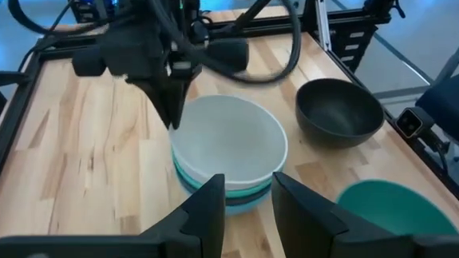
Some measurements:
**Question:** Along the gripper's forward direction, how far do the fingertips have left to the white bowl at (229, 139)?
a: 24.8cm b: 3.9cm c: 7.3cm d: 13.4cm
**Answer:** a

**Question:** Along the gripper's forward direction, how far do the fingertips have left to the teal bowl at (377, 200)?
a: 22.3cm b: 41.9cm
**Answer:** a

**Question:** My fingers vs the teal bowl at (377, 200): how far apart, left to right?
a: left: 21.2cm b: right: 21.2cm
**Answer:** b

**Question:** Which direction and how far sideways to align the fingertips with the white bowl at (229, 139)?
**Answer:** left: 0.3cm

**Question:** in gripper-cam coordinates, is the teal bowl at (377, 200) an up move or a down move?
a: up b: down
**Answer:** b

